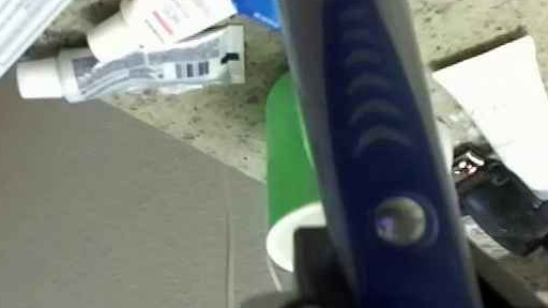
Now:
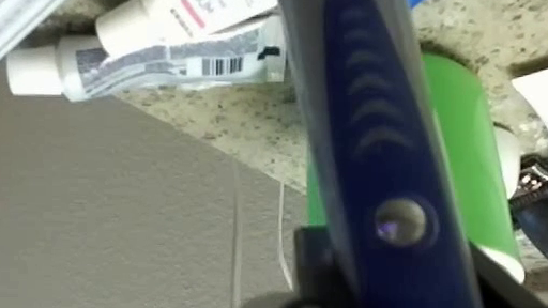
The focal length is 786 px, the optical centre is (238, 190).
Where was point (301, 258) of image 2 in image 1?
on the gripper
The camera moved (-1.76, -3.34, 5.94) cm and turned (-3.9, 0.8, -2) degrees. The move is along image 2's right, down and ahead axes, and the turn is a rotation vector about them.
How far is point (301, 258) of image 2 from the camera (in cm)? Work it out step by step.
In image 1: it moves with the camera, so can't triangulate
Depth ≈ 15.5 cm
